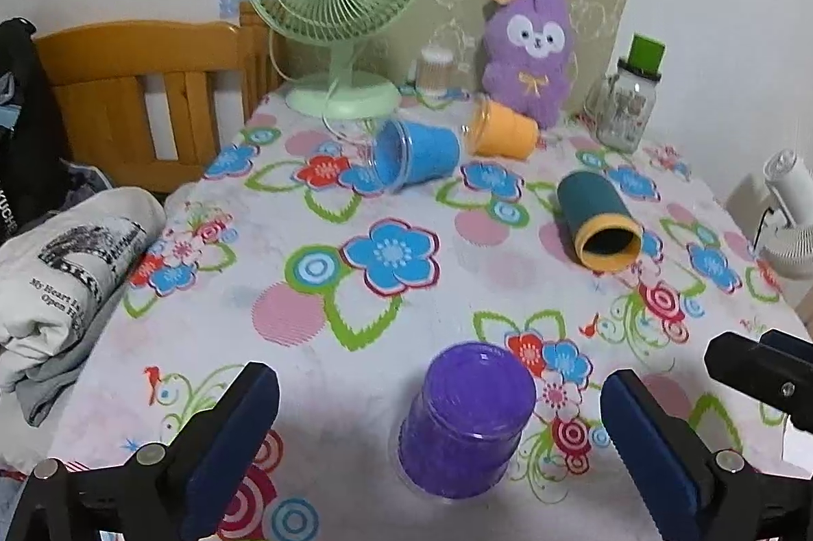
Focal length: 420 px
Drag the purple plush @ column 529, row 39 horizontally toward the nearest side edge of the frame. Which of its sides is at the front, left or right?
right

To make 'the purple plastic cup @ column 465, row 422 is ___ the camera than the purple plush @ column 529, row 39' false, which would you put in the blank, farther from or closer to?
farther from

